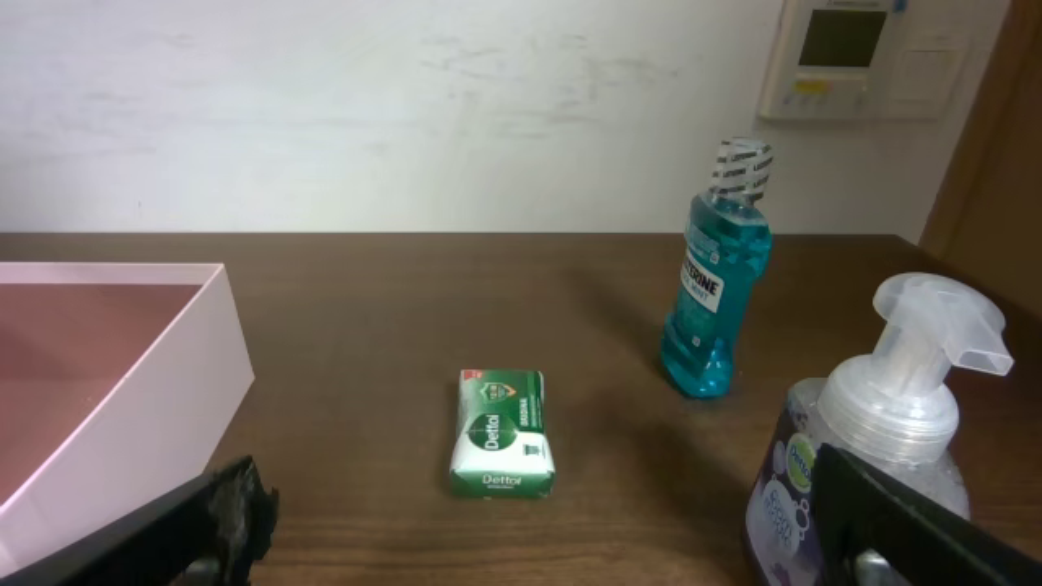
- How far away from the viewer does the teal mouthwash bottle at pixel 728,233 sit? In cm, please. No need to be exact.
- 33 cm.
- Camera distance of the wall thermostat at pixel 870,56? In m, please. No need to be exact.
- 0.56 m.
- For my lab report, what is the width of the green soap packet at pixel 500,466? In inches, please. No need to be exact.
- 2 in.
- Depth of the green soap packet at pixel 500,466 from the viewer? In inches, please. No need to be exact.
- 11 in.
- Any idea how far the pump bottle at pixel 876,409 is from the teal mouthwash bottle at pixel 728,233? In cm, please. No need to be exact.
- 16 cm.
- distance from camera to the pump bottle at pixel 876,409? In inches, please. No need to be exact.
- 8 in.
